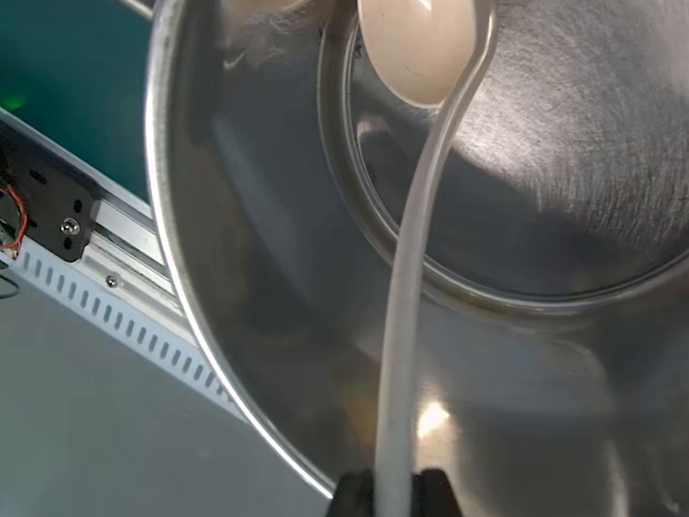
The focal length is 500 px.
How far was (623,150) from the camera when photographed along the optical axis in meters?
0.270

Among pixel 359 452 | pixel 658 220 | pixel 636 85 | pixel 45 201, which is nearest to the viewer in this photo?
pixel 359 452

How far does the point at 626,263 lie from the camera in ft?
0.964

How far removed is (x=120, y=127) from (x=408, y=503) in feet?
1.134

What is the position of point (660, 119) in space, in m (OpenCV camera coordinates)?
(0.172, -0.070, 0.258)

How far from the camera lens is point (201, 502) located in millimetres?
503

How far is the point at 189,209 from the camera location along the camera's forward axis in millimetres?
167

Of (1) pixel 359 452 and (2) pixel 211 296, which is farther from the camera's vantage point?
(1) pixel 359 452

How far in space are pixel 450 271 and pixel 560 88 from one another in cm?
12.4

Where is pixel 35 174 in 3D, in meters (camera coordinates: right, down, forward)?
(-0.229, -0.059, 0.389)

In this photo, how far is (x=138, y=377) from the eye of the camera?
1.497 feet

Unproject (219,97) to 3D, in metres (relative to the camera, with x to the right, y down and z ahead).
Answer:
(-0.043, -0.053, 0.176)

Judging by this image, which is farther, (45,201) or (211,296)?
(45,201)

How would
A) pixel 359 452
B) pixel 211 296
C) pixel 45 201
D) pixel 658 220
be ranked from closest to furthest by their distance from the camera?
pixel 211 296, pixel 359 452, pixel 658 220, pixel 45 201

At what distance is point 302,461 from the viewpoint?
0.621ft

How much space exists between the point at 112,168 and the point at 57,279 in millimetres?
118

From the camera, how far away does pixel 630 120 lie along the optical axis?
0.262m

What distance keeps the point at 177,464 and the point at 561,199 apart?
404 millimetres

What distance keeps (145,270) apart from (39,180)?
0.319ft

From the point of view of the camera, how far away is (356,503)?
0.276 feet

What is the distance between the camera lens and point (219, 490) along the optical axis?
1.603ft

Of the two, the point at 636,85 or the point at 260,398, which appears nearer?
the point at 260,398

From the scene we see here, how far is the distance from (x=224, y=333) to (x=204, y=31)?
0.093m
